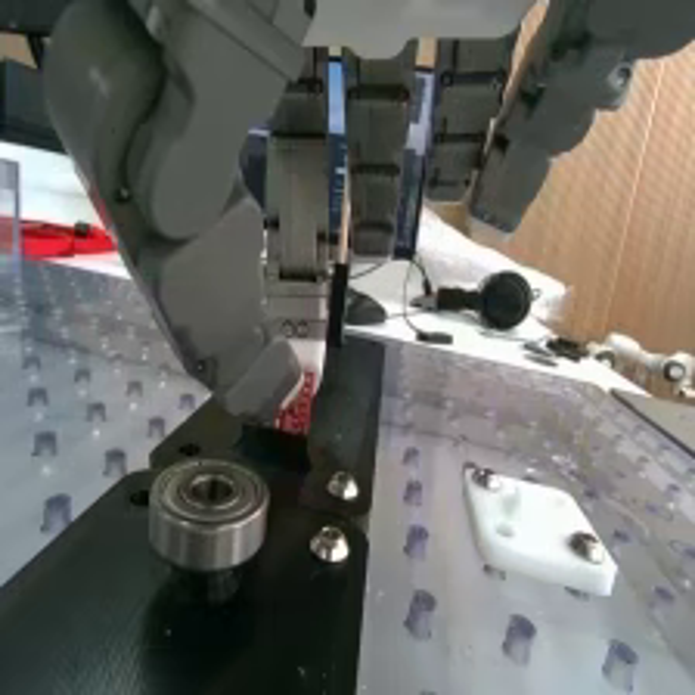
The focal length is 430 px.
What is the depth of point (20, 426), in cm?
14.5
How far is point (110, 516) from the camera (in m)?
0.102
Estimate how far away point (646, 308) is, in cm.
249.5
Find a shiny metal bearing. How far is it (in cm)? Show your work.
Location: (206, 516)
Opposite edges: (150, 516), (265, 516)
Size in pixels = 265 - 150 = 115 px
Real size ≈ 2.1 cm
Distance from the camera = focal length * real size / size in pixels = 430 * 2.1 / 115 = 7.9 cm
